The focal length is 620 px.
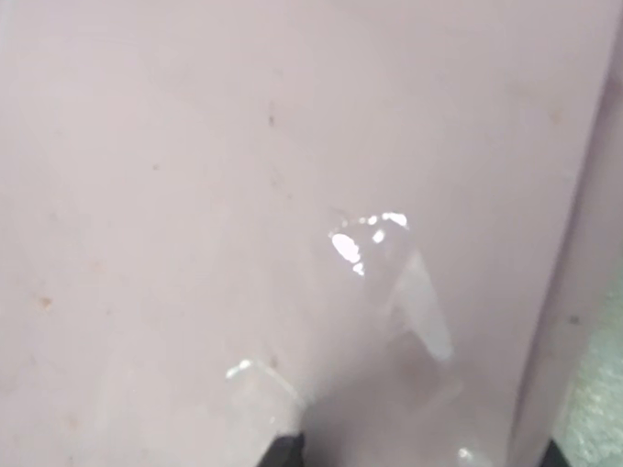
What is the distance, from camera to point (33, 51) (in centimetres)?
11.2

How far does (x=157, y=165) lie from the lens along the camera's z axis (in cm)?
10.3

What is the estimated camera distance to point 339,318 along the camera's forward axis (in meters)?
0.092

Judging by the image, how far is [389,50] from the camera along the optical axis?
0.078m

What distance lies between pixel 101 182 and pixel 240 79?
3.3 centimetres

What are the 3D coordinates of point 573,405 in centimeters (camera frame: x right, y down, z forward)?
(6.6, 4.0, 15.5)

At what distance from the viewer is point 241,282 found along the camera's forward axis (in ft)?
0.326

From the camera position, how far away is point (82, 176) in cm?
11.2

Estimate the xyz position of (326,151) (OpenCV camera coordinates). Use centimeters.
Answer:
(0.2, -1.1, 8.7)

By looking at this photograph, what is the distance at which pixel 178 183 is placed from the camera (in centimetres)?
10.2

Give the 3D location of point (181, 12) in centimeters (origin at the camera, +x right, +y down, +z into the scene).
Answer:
(-1.9, -3.2, 9.5)

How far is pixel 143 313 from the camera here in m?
0.112

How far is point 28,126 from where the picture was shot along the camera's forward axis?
11.6cm

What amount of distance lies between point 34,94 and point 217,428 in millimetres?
61
